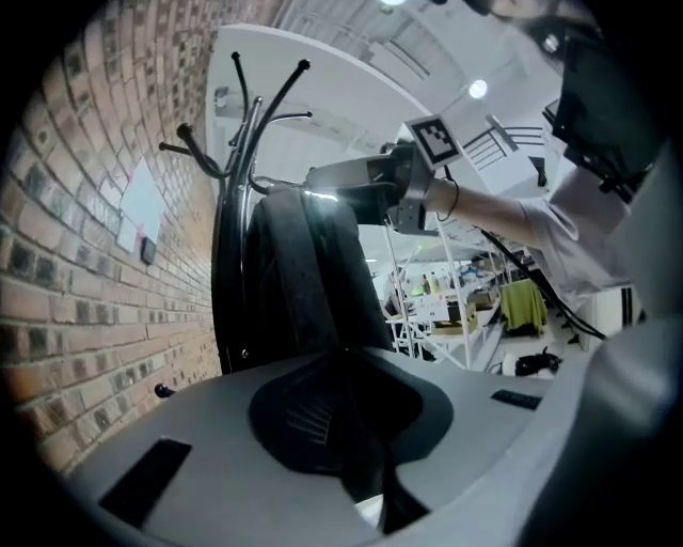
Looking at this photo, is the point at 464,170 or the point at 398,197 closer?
the point at 398,197

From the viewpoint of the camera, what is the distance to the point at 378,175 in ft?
0.540

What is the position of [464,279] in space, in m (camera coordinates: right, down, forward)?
(1.315, 0.078, 1.483)

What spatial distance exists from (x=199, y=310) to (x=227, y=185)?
1.275m

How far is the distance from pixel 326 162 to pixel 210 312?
2.147m

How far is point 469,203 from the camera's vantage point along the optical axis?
0.178 m

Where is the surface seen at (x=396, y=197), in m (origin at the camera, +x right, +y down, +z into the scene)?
(0.066, -0.092, 0.181)

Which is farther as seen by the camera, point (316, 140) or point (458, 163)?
point (458, 163)

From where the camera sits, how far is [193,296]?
2.956 feet

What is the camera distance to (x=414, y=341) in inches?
60.66

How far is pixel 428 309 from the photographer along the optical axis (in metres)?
1.358

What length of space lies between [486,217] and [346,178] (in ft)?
0.661

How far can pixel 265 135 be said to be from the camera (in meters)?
1.257

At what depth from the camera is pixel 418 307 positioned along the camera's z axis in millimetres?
1447

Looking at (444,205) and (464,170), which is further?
(464,170)

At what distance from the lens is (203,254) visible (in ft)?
3.777

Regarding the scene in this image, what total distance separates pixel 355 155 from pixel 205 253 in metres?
2.029

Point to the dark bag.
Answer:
[311,290]
